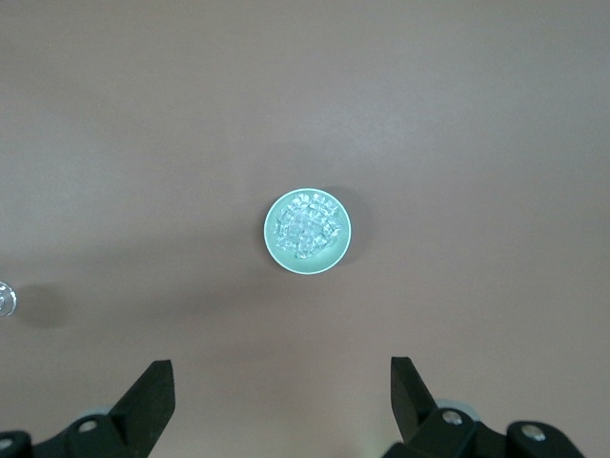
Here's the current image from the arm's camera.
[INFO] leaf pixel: No leaf visible.
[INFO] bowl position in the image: (x=272, y=233)
